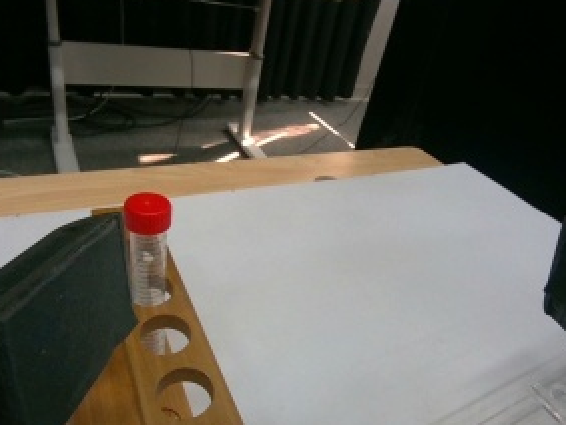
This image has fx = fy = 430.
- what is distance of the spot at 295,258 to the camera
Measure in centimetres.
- 39.4 cm
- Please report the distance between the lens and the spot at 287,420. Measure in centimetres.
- 26.3 cm
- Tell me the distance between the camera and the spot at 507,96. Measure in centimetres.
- 121.9 cm
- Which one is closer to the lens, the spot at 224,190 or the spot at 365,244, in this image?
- the spot at 365,244
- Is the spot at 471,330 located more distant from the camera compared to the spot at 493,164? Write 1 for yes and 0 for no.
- 0
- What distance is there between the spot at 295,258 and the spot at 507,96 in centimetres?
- 110.6 cm
